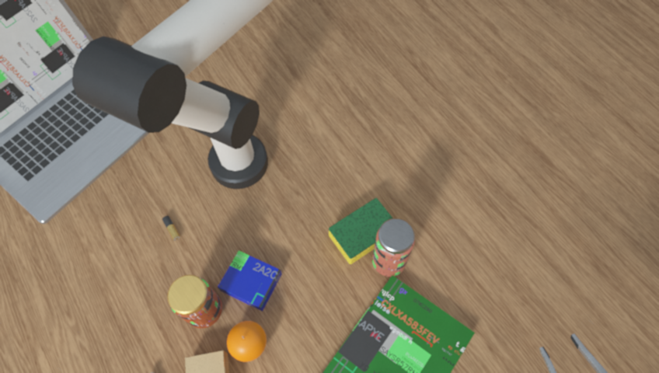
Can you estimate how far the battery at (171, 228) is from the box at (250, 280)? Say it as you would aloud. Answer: Nineteen centimetres.
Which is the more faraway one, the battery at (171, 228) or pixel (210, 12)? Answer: The battery at (171, 228).
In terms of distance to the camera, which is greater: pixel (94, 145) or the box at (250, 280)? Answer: Pixel (94, 145).
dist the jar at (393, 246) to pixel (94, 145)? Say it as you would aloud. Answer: Sixty-five centimetres.
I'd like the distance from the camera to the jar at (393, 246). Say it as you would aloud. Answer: Seventy-seven centimetres.
